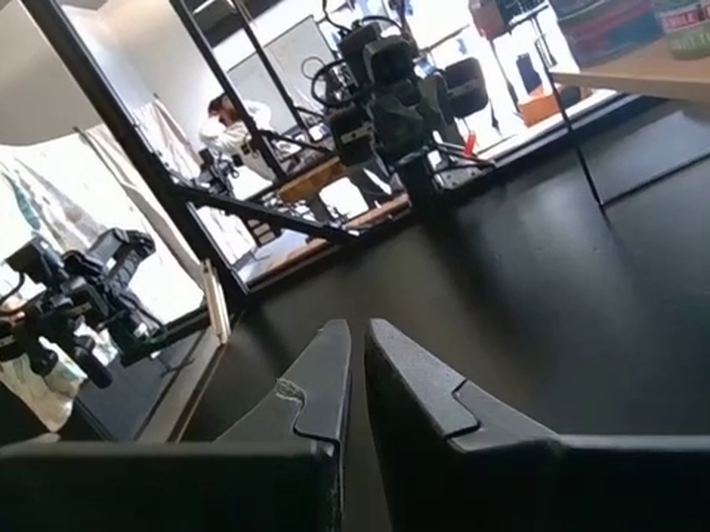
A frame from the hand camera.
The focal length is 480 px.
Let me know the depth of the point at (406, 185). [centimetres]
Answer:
The point at (406, 185) sits 76.4 cm from the camera.
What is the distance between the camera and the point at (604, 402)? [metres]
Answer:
In camera coordinates, the point at (604, 402) has a depth of 0.305 m.
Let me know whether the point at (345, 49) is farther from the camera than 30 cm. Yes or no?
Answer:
Yes
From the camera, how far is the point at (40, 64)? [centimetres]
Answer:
The camera is separated from the point at (40, 64) by 333.2 cm.
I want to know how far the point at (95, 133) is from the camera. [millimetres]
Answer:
The depth of the point at (95, 133) is 3319 mm.
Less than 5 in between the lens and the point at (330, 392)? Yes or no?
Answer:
Yes
